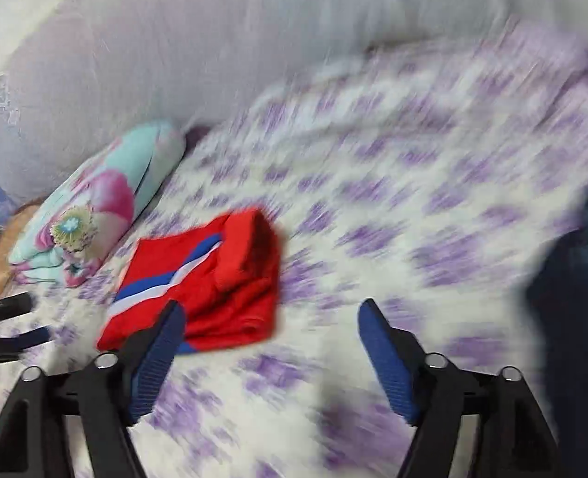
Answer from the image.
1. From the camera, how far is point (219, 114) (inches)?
around 23.2 in
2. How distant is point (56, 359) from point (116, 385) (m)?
around 0.255 m
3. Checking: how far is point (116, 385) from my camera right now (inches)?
around 2.5 in
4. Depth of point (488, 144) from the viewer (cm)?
around 32.6 cm
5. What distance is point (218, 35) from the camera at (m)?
around 0.458 m
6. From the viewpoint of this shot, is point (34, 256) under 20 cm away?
no
